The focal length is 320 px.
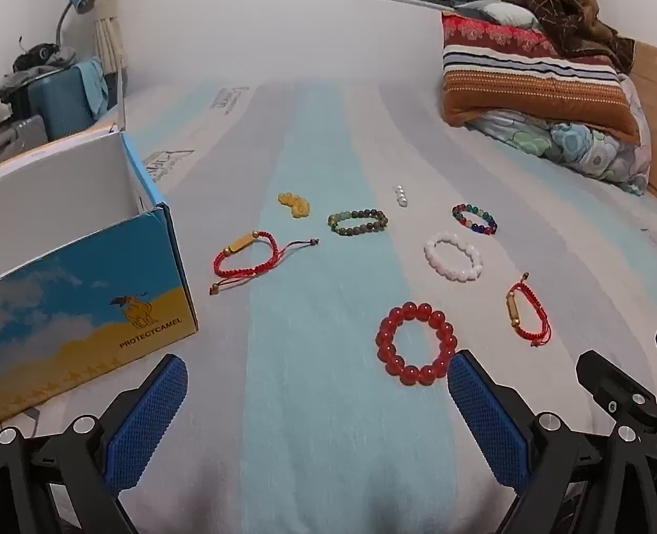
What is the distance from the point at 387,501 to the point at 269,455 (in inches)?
3.15

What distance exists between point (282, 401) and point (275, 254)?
149mm

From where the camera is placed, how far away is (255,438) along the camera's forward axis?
0.183m

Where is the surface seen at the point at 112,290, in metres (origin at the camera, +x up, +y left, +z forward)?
(-0.015, 0.137, 0.171)

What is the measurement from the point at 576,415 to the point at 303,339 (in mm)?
246

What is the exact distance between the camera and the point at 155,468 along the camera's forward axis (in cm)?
15.5

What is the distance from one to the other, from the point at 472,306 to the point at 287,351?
17.6 centimetres

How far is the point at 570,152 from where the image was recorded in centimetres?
70.6

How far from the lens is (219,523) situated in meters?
0.136

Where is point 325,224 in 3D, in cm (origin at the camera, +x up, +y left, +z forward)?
(4.8, 0.3, 36.9)

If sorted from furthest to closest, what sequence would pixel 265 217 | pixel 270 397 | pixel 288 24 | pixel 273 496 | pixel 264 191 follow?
pixel 288 24, pixel 264 191, pixel 265 217, pixel 270 397, pixel 273 496

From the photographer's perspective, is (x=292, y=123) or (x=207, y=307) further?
(x=292, y=123)

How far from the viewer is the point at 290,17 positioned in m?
0.961

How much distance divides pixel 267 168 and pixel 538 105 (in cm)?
80.6

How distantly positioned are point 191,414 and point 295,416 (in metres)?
0.072

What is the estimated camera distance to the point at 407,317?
0.879 feet

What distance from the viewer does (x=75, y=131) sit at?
2.583ft

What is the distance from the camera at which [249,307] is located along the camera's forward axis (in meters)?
0.266

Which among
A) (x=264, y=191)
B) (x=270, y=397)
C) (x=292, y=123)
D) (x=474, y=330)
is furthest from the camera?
(x=292, y=123)

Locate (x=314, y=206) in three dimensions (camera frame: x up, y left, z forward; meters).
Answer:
(0.078, 0.017, 0.406)

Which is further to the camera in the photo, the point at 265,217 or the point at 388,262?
the point at 265,217

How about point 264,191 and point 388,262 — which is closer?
point 388,262

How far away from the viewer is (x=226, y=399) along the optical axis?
20.1cm
